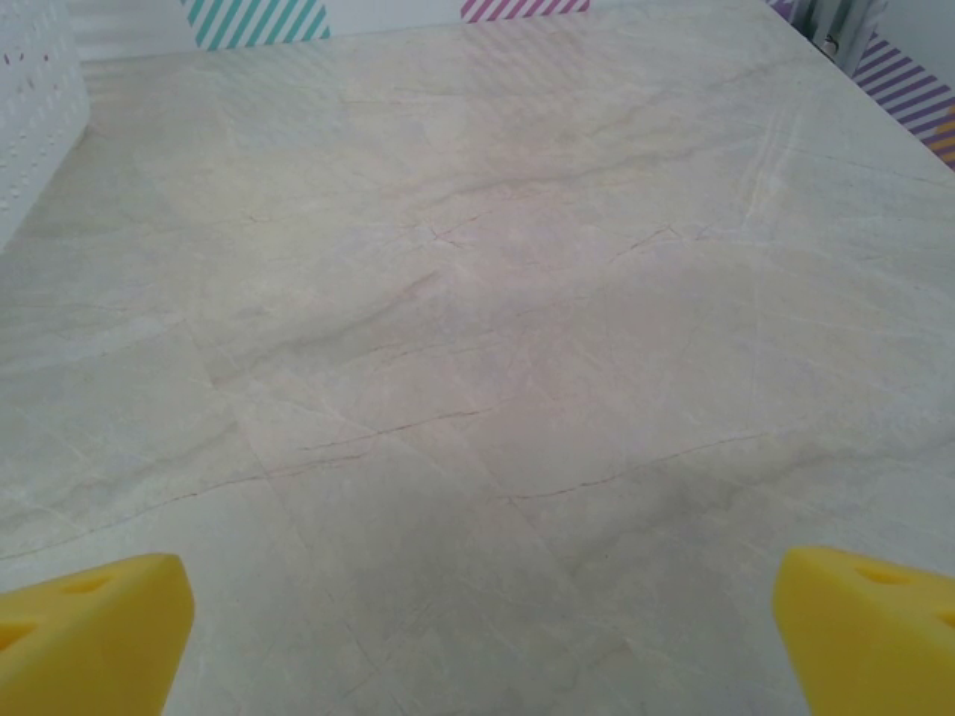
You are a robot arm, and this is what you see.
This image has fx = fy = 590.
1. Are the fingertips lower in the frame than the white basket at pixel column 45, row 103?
yes
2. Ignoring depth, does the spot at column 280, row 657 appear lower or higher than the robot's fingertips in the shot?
lower
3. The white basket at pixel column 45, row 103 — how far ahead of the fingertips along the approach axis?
0.226m
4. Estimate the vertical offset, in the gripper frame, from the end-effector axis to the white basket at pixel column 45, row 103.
0.060m up
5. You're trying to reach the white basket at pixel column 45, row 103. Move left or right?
left
